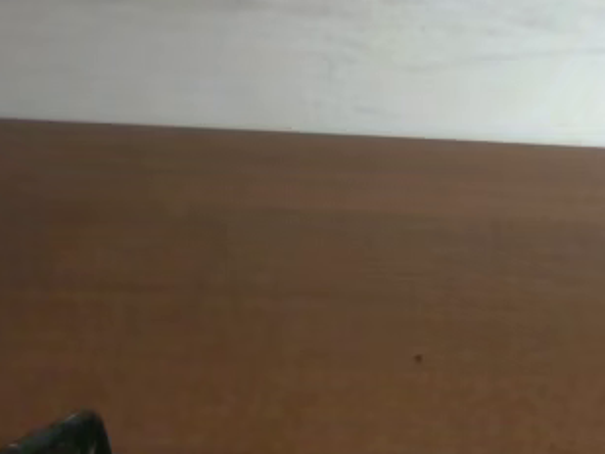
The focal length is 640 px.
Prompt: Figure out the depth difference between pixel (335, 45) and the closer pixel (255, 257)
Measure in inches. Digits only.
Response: 5.3

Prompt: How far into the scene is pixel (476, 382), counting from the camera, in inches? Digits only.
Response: 13.0

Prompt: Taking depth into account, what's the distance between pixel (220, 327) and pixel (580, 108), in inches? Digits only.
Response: 15.7

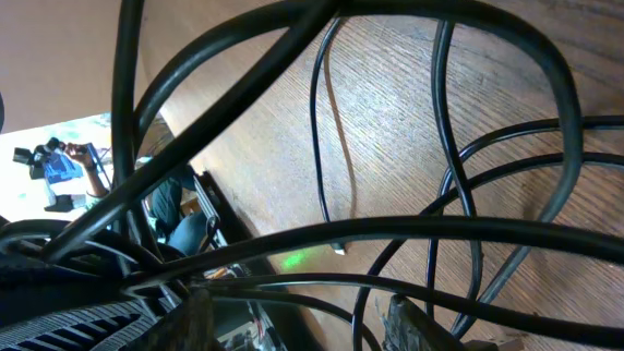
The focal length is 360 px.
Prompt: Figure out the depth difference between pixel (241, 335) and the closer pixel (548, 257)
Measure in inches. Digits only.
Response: 10.7

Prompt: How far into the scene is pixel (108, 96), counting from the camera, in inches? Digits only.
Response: 28.5

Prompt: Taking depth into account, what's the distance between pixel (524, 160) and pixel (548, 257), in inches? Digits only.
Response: 1.4

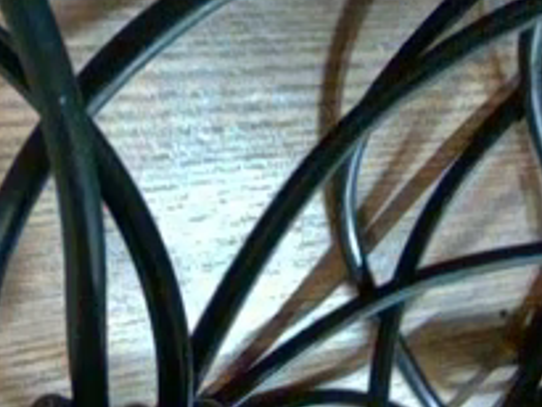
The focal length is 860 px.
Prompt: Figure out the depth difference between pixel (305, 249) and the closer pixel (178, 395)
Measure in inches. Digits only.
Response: 1.9

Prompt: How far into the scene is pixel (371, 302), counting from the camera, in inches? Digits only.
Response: 6.0

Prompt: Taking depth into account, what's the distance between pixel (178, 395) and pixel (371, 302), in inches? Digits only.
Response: 2.6

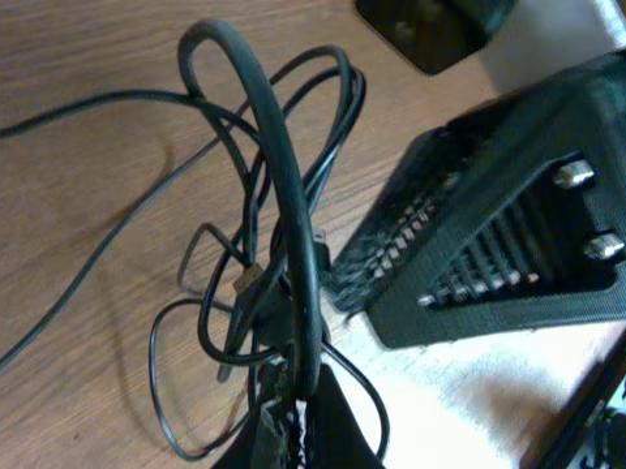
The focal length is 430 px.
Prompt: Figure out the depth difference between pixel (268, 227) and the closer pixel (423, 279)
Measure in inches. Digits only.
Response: 8.1

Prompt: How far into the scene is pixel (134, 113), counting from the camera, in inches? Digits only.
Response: 10.9

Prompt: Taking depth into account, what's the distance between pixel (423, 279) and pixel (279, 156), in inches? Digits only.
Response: 2.2

